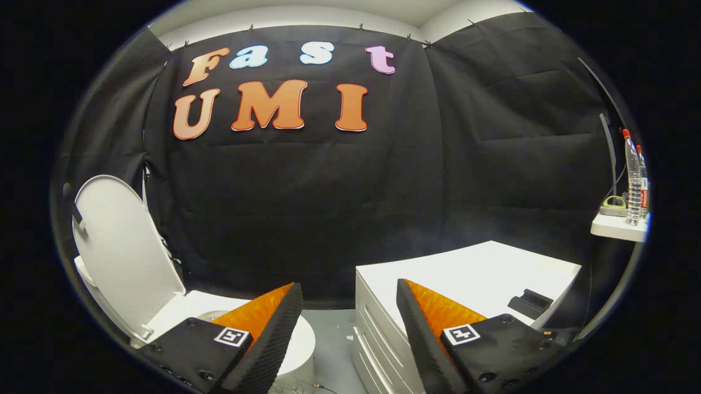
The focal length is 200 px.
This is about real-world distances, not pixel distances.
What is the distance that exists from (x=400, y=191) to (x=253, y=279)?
105.3 centimetres

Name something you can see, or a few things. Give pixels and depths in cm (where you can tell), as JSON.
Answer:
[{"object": "white cabinet", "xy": [478, 270], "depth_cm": 41.6}, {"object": "toilet lid", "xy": [122, 252]}]

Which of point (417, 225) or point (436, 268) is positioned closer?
point (436, 268)

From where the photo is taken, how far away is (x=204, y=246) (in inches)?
38.48

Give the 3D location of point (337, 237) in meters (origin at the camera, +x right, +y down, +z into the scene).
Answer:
(-0.070, 0.245, 1.056)

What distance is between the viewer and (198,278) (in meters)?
1.041

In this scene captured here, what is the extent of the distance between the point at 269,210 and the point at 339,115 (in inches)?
26.22

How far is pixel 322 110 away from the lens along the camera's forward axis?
95.5 centimetres

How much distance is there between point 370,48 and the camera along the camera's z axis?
38.01 inches

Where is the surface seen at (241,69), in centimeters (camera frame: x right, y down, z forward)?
(-64.8, -87.3, 82.4)

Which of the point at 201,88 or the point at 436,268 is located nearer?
the point at 436,268

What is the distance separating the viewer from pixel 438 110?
1089 mm

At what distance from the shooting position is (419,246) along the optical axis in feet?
3.793

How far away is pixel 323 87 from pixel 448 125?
772 millimetres

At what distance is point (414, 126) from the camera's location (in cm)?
106.1

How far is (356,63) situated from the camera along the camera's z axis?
3.140ft

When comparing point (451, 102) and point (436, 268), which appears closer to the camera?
point (436, 268)

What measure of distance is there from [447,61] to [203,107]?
62.46 inches
